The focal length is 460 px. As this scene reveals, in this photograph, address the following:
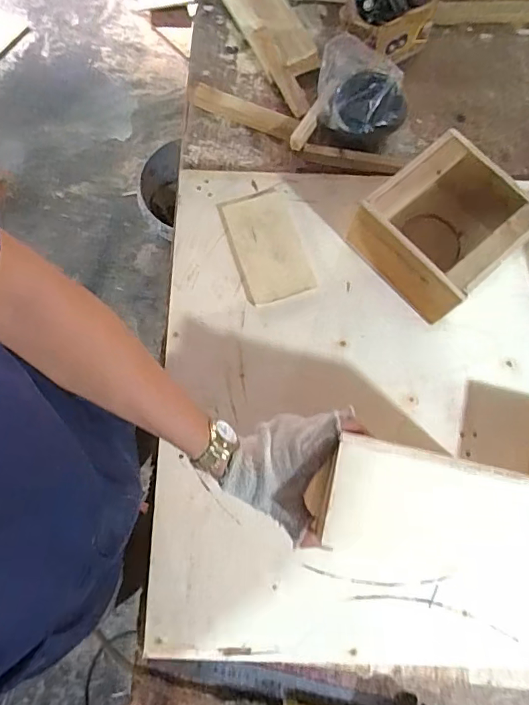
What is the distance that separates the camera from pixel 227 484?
1.543ft

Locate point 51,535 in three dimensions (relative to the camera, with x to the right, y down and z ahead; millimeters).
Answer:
(-164, 140, 356)

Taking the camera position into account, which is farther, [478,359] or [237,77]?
[237,77]

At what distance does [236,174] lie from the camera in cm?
67.9

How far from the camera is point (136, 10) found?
1614mm

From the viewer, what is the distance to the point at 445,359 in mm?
620

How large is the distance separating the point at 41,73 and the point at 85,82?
172 millimetres

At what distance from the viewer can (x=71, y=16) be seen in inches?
63.92

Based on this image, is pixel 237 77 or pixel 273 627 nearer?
pixel 273 627

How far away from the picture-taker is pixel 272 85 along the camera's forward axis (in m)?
0.74

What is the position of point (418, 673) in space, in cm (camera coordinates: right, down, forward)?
(18.0, 37.7, 55.9)

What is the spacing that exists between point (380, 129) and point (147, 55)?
1.31 m

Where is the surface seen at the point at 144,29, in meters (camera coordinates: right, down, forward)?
(-0.425, -1.146, 1.599)

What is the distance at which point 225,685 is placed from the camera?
56.0cm

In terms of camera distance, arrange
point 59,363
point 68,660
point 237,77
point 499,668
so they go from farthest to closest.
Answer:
point 68,660 → point 237,77 → point 499,668 → point 59,363

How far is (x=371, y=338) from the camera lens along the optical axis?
0.62 metres

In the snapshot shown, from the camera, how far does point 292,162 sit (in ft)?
2.36

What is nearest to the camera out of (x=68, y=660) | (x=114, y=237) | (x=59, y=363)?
(x=59, y=363)

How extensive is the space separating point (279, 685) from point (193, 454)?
321mm

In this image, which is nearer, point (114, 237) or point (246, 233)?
point (246, 233)

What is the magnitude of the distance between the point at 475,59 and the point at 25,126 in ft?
4.74

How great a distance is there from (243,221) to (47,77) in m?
1.43

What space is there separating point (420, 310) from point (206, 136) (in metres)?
0.43
